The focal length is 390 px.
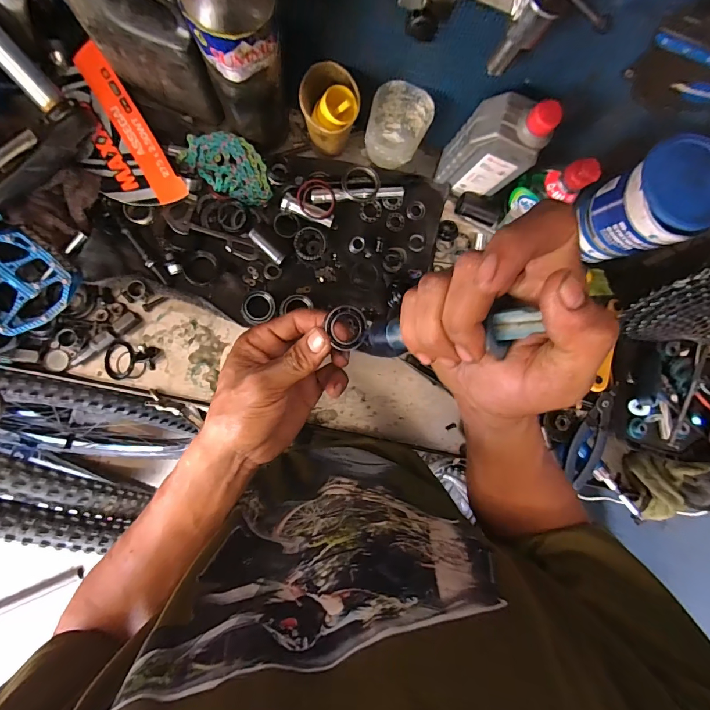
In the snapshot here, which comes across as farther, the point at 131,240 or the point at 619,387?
the point at 619,387

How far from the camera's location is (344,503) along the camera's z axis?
343 millimetres

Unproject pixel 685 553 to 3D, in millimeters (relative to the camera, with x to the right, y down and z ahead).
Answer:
(674, 406, 796)

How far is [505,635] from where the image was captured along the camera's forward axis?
0.657 feet

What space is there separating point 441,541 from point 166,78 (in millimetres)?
544

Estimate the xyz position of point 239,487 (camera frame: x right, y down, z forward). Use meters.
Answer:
(-0.095, 0.109, 0.319)

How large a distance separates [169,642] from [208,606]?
0.089ft

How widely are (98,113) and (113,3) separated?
0.496ft

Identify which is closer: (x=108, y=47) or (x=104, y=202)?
(x=108, y=47)

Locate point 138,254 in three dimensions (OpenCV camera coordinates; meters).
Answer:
(-0.277, -0.128, 0.500)

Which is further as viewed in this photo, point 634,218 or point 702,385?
point 702,385

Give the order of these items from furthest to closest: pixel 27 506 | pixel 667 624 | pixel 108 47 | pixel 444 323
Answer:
pixel 27 506
pixel 108 47
pixel 667 624
pixel 444 323

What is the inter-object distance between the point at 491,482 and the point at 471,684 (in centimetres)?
15.6

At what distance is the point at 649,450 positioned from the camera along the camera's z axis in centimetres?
57.6

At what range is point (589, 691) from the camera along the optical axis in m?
0.179

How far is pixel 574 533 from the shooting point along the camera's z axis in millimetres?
322

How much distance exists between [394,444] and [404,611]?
30.2 centimetres

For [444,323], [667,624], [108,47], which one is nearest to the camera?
[444,323]

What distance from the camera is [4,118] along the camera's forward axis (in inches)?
18.59

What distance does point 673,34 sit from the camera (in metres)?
0.302

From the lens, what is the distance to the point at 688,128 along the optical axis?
415 mm

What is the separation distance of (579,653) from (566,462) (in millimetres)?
407

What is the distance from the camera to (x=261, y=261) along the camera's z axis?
20.74 inches
